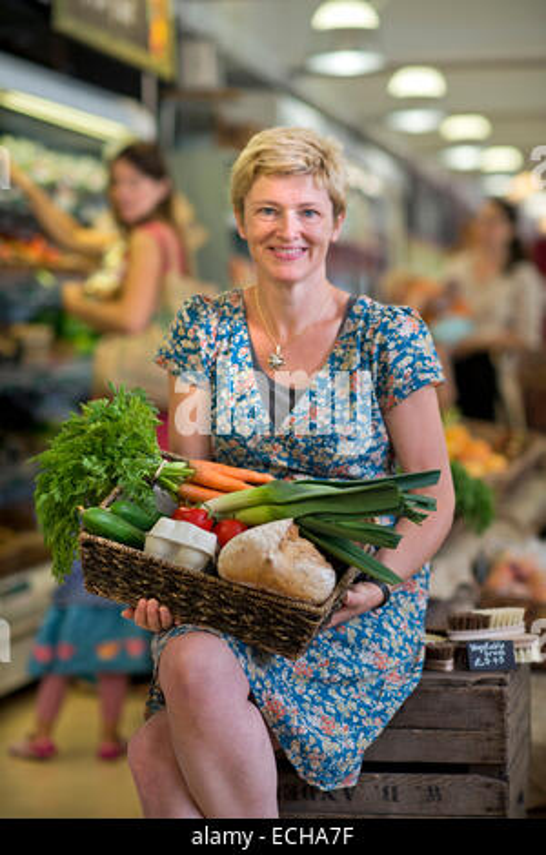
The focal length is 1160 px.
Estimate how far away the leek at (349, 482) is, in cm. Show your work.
Opposite edges: (297, 483), (440, 476)
Real size: about 23.7 cm
Size in the image = sqrt((440 - 297)^2 + (483 - 476)^2) = 143 px
Distance = focal length * real size / size in the image = 1160 * 23.7 / 143 = 192.3 cm
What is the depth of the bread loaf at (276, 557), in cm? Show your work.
Opposite edges: (220, 549), (336, 582)
Real size: about 18.7 cm
Size in the image = sqrt((336 - 220)^2 + (582 - 549)^2) = 121 px
Distance = focal length * real size / size in the image = 1160 * 18.7 / 121 = 179.3 cm
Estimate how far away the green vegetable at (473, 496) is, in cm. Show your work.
Opposite edges: (453, 460), (480, 533)
Real size: about 23.1 cm
Size in the image = sqrt((480 - 453)^2 + (533 - 460)^2) = 78 px
Distance = focal length * real size / size in the image = 1160 * 23.1 / 78 = 343.5 cm
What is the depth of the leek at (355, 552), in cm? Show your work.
Opposite edges: (299, 529), (400, 581)
Real size: about 18.5 cm
Size in the image = sqrt((400 - 299)^2 + (581 - 529)^2) = 114 px
Distance = focal length * real size / size in the image = 1160 * 18.5 / 114 = 188.2 cm
